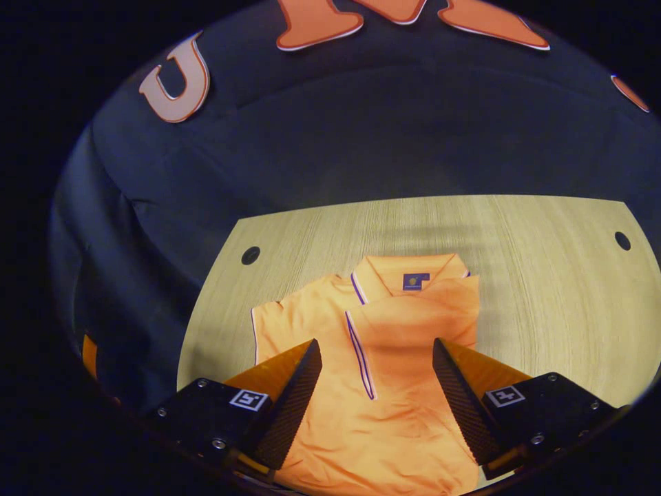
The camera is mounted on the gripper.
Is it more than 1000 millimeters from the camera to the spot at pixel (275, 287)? No
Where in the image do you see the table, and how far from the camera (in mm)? (548, 275), 218 millimeters
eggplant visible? No
